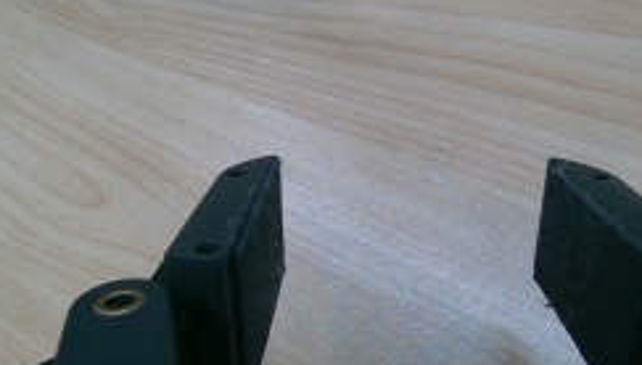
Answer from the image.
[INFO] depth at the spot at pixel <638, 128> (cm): 14.3
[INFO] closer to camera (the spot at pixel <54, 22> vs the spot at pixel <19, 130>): spot at pixel <19, 130>
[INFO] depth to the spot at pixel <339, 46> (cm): 17.9
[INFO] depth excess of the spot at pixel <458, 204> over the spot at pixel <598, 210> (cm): 5.9
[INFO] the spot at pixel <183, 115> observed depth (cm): 17.0
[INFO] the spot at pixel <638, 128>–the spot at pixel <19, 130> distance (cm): 17.4
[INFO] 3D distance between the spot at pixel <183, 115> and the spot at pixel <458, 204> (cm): 8.4
